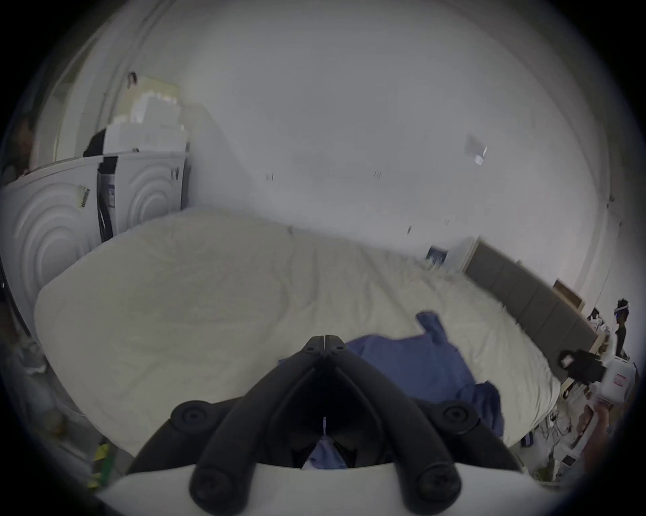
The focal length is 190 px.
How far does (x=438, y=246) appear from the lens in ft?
4.12

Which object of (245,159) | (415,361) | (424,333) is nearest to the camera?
(415,361)

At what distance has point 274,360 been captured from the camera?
1.067 ft

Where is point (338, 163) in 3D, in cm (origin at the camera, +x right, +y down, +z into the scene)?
(9.5, -57.8, 106.1)

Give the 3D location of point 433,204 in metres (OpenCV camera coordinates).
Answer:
(0.754, -0.369, 1.135)

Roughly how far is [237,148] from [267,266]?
0.92 meters

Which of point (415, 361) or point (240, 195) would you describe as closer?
point (415, 361)

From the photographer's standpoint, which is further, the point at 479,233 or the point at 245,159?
the point at 479,233

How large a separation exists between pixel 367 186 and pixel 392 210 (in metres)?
0.23

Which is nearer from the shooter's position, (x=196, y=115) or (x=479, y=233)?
(x=196, y=115)

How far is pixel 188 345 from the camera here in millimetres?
286

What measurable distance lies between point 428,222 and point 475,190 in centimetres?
48.7

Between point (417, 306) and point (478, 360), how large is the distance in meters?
0.30

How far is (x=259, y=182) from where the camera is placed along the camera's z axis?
1.12 metres

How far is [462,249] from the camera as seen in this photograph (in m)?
1.26

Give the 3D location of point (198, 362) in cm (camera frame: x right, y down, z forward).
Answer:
(-22.6, 18.9, 26.5)

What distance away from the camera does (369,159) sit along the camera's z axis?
104.3 cm

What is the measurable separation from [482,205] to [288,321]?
1578mm

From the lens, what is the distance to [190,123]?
3.013 ft

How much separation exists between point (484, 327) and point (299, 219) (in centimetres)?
117.2

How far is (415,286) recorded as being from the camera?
2.551 feet

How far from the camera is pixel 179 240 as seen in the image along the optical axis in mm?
598

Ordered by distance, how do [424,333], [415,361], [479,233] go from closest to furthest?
[415,361] < [424,333] < [479,233]
